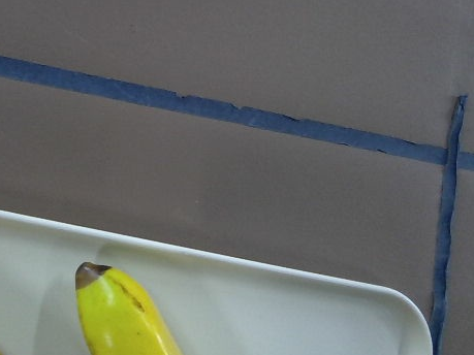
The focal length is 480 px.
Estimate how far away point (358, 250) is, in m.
0.260
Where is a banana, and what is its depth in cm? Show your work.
Pixel: (127, 336)
Edge pixels: (87, 342), (154, 306)
Size in pixels = sqrt((154 - 87)^2 + (342 - 306)^2) = 76 px
True size: about 3.1 cm
Depth = focal length * true size / size in pixels = 480 * 3.1 / 76 = 19.6 cm
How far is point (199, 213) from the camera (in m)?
0.243
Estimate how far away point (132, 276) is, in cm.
23.1
